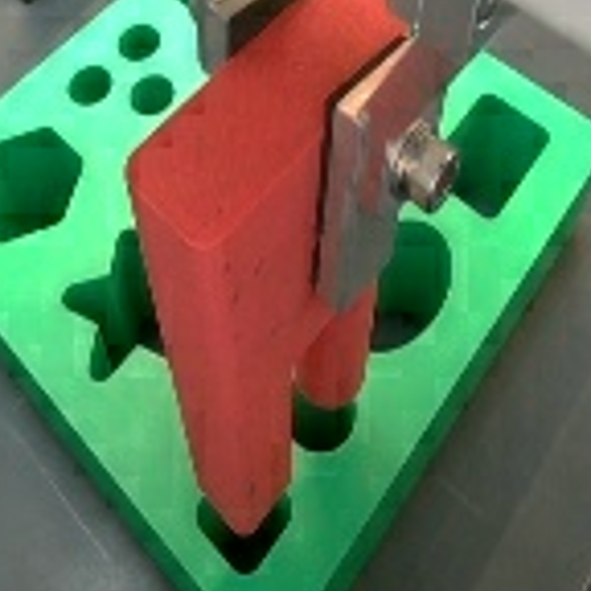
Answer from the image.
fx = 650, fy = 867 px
- I'm trying to figure out if the point at (227, 272) or the point at (174, 432) is closer to the camera. Which?
- The point at (227, 272)
- I'd like the distance from the camera to the point at (285, 383).
- 0.158 meters
- Along the viewing direction, how far away is the point at (445, 240)?
- 0.266 meters
- Where along the depth axis is the point at (22, 474), counting from the camera?
- 0.270 meters
- i need the depth for the point at (22, 63)
- 0.391 meters
- camera to the point at (478, 277) distance pls
- 0.258 meters
- Could you work out the distance between the point at (174, 432) and the point at (22, 63)?
- 0.252 meters
